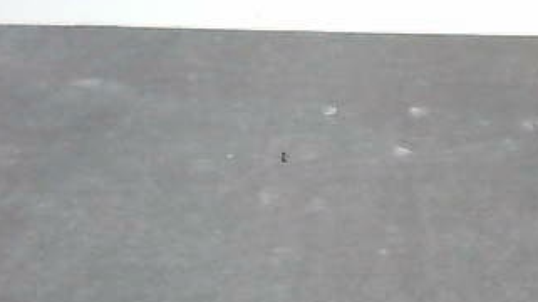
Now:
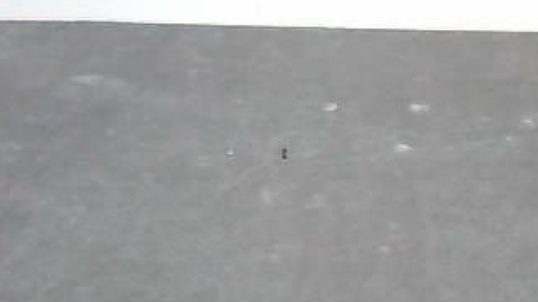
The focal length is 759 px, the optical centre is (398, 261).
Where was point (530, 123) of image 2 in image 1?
[529, 126]
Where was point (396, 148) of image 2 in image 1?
[395, 151]
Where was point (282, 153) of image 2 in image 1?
[281, 156]
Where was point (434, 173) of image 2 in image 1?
[434, 176]
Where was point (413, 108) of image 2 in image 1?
[412, 111]
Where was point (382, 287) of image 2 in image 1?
[381, 290]
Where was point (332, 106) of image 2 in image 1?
[332, 110]
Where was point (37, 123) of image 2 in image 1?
[37, 126]
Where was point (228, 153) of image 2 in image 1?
[228, 156]
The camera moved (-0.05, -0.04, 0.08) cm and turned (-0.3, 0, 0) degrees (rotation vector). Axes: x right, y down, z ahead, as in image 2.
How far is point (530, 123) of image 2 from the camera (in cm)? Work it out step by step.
Match in image 1: (529, 126)
Lens distortion: small
Without the rotation = (529, 126) rotated by (0.3, 0, 0) degrees = (529, 122)
Disparity in x = 529 - 530 = -1 px, too small to triangulate
Depth by eye ~ 54.1 cm
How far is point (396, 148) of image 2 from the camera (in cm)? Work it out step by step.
Match in image 1: (395, 151)
Lens distortion: small
Without the rotation = (395, 151) rotated by (0.3, 0, 0) degrees = (395, 147)
Disparity in x = 395 - 396 = -1 px, too small to triangulate
Depth by eye ~ 49.6 cm
